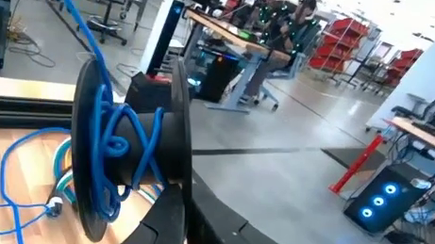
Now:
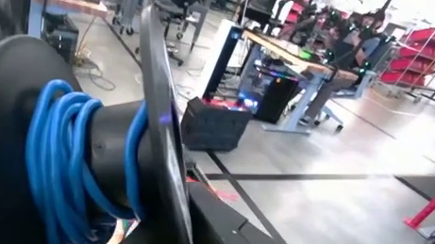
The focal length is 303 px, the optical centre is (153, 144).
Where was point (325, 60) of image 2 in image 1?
[261, 41]
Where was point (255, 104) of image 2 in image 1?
[198, 83]
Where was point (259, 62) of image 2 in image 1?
[201, 42]
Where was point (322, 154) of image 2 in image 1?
[260, 130]
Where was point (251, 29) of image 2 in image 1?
[193, 9]
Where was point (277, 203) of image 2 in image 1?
[221, 176]
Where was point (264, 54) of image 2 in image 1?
[206, 34]
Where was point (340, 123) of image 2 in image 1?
[276, 103]
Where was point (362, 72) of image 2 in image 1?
[294, 53]
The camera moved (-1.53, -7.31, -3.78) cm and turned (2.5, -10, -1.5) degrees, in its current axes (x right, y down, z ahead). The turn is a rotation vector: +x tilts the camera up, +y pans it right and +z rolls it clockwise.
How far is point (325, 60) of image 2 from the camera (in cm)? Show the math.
Same point in image 1: (261, 41)
Lens distortion: small
Corrected for the turn = (261, 41) rotated by (-2.5, 10, 1.5) degrees = (326, 51)
Disparity in y = 51 − 60 = -9 px, too small to triangulate
Depth by eye ≈ 295.3 cm
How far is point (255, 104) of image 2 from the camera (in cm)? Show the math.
Same point in image 1: (198, 83)
Lens distortion: small
Corrected for the turn = (198, 83) rotated by (-2.5, 10, 1.5) degrees = (255, 96)
Disparity in y = 96 − 104 = -8 px, too small to triangulate
Depth by eye ≈ 320.5 cm
